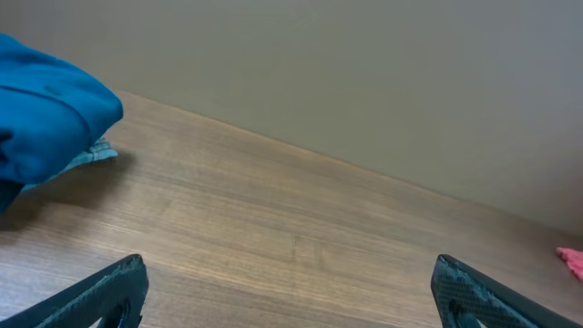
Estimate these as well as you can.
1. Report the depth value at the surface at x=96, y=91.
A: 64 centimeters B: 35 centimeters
B
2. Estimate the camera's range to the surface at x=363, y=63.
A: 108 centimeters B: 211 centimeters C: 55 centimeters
C
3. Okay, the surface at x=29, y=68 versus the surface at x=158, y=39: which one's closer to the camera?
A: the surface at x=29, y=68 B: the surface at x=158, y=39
A
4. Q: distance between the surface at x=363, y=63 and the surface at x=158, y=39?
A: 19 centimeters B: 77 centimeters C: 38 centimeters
C
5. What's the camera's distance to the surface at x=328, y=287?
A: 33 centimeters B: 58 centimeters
A
